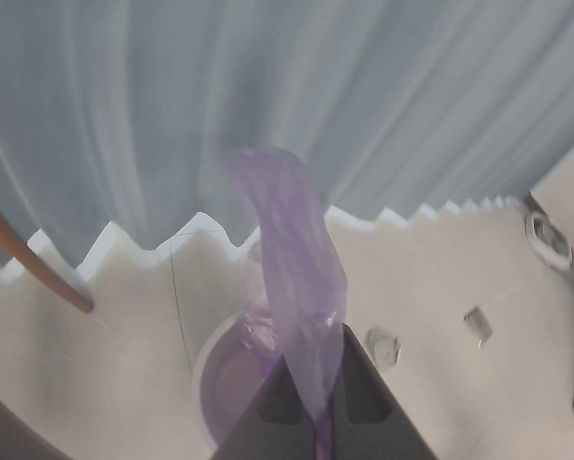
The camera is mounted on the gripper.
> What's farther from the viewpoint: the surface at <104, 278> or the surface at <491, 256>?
the surface at <491, 256>
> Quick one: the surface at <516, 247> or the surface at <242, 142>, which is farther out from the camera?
the surface at <516, 247>
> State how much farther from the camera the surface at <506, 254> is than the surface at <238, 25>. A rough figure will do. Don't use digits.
sixty-seven centimetres
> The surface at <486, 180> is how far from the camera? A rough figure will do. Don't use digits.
ninety centimetres
